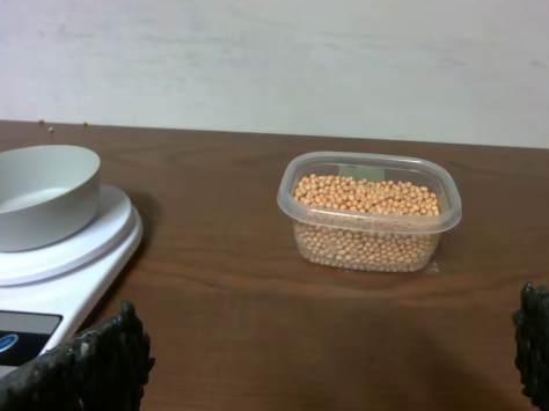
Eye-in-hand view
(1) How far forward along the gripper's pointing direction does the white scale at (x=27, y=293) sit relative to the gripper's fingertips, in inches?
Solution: Around 6.1 in
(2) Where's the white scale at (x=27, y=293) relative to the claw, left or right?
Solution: Left
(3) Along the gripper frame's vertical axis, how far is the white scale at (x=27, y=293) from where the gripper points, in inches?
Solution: 4.3 in down
